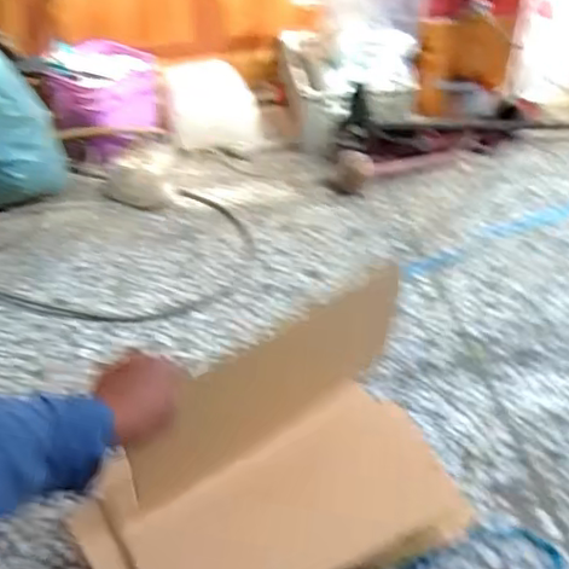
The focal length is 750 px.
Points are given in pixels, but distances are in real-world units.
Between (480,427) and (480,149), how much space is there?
0.715 meters

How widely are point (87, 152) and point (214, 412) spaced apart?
894mm

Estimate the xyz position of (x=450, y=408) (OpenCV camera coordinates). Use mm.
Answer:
(241, 182, 1108)

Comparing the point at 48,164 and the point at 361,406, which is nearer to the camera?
the point at 361,406

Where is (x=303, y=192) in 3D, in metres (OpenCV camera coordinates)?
(0.039, -0.186, 1.524)

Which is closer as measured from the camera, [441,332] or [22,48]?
[441,332]

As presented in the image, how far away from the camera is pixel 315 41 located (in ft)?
5.708

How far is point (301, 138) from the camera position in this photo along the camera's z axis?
162.0cm

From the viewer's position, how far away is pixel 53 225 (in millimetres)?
1471

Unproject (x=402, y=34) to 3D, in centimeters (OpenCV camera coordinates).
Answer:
(25.4, -53.9, 163.6)

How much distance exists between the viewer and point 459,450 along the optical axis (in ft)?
3.457

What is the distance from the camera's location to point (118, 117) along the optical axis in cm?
153.2

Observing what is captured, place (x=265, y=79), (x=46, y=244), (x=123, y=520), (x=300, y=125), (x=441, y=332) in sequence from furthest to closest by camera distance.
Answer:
1. (x=265, y=79)
2. (x=300, y=125)
3. (x=46, y=244)
4. (x=441, y=332)
5. (x=123, y=520)

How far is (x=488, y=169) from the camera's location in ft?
5.110

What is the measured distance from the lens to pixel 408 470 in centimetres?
88.4

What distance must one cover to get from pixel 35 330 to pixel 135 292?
0.183 meters

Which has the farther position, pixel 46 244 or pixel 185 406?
pixel 46 244

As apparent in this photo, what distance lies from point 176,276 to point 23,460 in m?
0.831

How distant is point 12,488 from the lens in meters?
0.527

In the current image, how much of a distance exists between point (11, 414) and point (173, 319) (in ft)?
2.409

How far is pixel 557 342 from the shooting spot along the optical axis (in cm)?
119.5

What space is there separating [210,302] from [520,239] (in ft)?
1.881

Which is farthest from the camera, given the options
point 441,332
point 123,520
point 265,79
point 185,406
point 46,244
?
point 265,79
